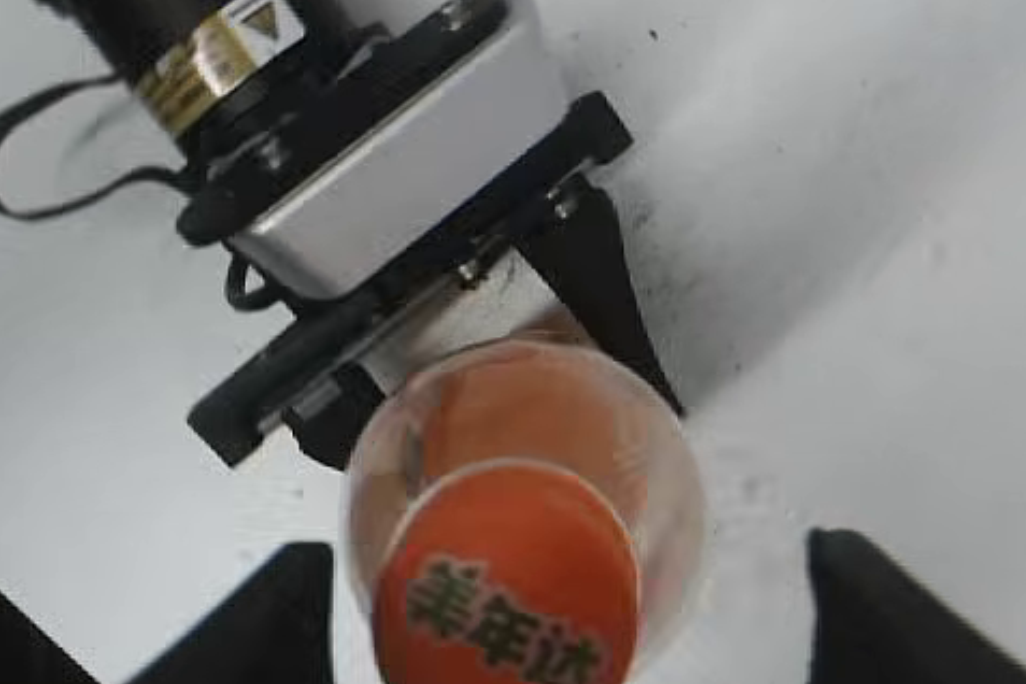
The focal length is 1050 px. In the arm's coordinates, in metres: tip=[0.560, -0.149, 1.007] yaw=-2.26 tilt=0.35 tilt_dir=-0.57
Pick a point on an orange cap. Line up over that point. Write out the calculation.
Orange cap: pixel (506, 609)
Spot straight below the gripper: (573, 623)
Offset right in the image ≈ -0.006 m
Offset up in the image ≈ 0.006 m
Image right, in the arm's axes = (cos(yaw), sin(yaw)) = (cos(-2.26), sin(-2.26)) = (-0.636, -0.772)
Image up, in the arm's axes = (-sin(yaw), cos(yaw)) = (0.772, -0.636)
Move = offset right · image right + offset up · image up = -0.006 · (-0.636, -0.772) + 0.006 · (0.772, -0.636) = (0.008, 0.001) m
Goal = tip + move = (0.560, -0.149) + (0.008, 0.001) = (0.568, -0.148) m
Length of the move = √(0.008² + 0.001²) = 0.008 m
Lined up already (within 0.02 m)? 0.008 < 0.02, so yes
